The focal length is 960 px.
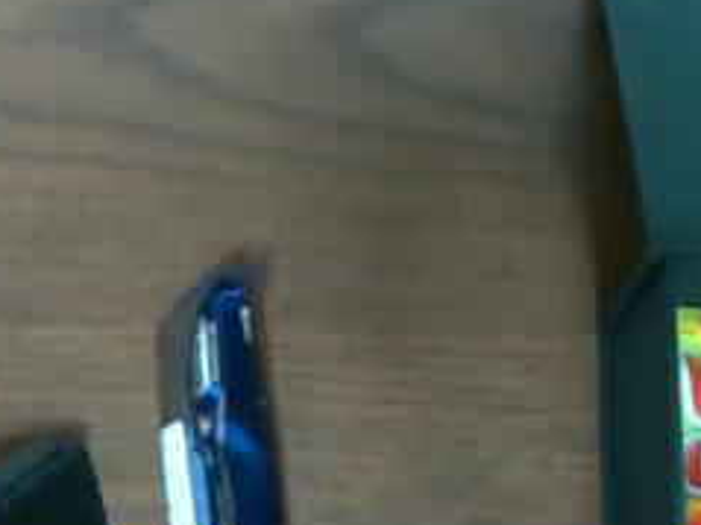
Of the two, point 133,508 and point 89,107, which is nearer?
point 133,508

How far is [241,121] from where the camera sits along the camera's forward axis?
1.125 feet

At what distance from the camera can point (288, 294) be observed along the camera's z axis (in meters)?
0.322

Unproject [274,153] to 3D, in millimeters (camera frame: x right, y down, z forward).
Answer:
(-25, -38, 338)

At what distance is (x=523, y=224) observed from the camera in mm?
323

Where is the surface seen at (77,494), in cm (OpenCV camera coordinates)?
(-2.5, 2.2, 10.1)

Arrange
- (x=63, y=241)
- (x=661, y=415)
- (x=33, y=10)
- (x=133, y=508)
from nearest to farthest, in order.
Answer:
(x=661, y=415)
(x=133, y=508)
(x=63, y=241)
(x=33, y=10)

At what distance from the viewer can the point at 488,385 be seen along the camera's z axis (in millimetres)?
308

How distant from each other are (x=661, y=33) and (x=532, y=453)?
5.60 inches

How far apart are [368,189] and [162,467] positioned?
108 millimetres

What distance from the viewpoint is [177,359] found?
0.960 ft

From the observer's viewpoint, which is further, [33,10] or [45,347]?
[33,10]

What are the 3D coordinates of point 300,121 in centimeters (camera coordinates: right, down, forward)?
(-1.6, -5.0, 34.1)

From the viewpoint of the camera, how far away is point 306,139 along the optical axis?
13.33 inches

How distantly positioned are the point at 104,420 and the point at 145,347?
0.024 metres

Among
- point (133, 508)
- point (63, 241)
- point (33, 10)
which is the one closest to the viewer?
point (133, 508)

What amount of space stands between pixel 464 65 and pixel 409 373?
0.114 metres

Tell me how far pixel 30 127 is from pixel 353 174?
0.111m

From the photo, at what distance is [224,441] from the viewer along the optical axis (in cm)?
28.4

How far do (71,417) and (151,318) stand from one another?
0.120 ft

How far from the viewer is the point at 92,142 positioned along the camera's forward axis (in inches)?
13.57

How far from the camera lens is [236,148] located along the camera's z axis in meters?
0.340

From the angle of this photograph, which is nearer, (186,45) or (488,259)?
(488,259)
